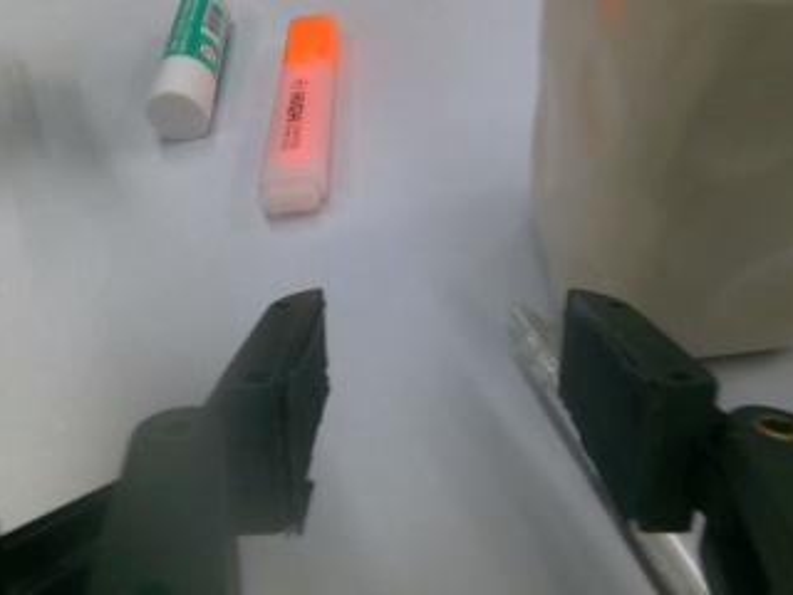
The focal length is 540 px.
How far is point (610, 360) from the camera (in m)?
0.081
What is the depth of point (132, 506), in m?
0.054
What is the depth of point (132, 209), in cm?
21.9
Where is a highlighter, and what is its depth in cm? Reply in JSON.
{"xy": [296, 169], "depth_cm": 19.7}
